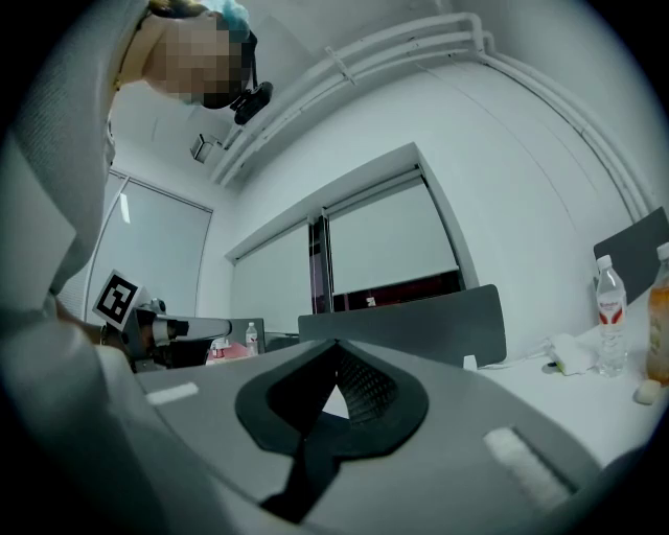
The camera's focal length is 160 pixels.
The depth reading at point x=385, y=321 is 0.502 m.
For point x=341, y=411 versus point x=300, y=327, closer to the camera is point x=341, y=411.
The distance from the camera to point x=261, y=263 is 1.401 m.
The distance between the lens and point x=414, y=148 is 0.692 m.
